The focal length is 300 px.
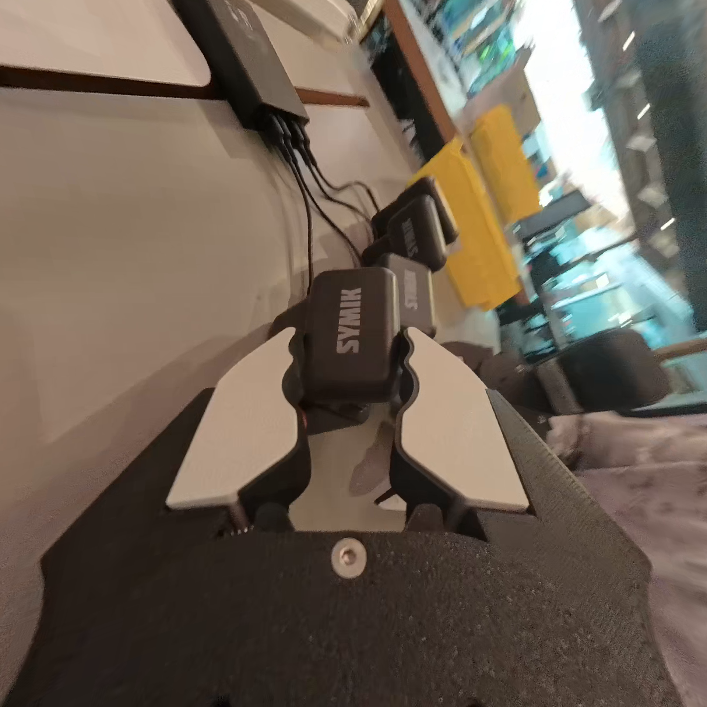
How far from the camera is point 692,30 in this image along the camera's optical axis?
296.4cm

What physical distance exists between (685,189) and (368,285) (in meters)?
5.910

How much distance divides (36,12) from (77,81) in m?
0.027

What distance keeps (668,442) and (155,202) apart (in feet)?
1.855

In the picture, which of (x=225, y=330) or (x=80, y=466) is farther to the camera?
(x=225, y=330)

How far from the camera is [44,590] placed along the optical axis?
84mm

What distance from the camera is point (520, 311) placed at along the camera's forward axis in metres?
3.815

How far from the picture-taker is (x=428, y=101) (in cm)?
62.5

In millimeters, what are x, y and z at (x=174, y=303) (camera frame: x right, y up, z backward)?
(-93, 26, -153)

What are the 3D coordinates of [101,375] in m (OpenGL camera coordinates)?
(-0.103, -0.009, -0.121)

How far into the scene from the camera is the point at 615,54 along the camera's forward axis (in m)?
3.868

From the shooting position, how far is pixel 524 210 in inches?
33.86

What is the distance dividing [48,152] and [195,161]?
0.078 m

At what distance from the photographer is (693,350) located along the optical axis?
3039 millimetres

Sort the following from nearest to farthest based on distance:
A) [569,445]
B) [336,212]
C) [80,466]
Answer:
[80,466] < [336,212] < [569,445]

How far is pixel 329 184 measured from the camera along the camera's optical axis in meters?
0.303

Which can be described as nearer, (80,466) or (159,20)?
(80,466)

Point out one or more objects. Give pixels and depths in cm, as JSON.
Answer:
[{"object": "black power hub", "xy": [252, 65], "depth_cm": 23.0}]
